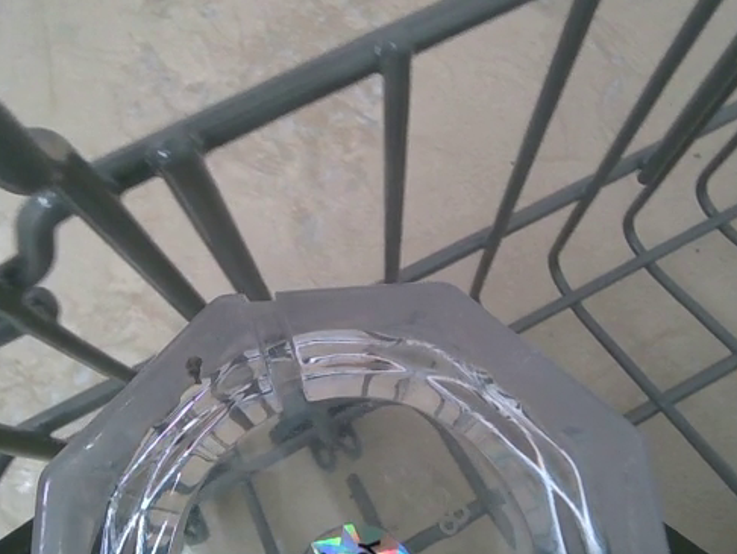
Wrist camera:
Which one's nearer, the point at x=238, y=334 or the point at x=82, y=389? -> The point at x=238, y=334
Is the point at x=205, y=275 located more distant from the camera compared to the point at x=595, y=75? -> Nope
State how much farther from the camera the point at x=352, y=35 is than the point at x=432, y=340. -> Approximately 19.8 centimeters
Estimate how far from the lens the point at x=202, y=402 is. -> Approximately 8.4 centimeters
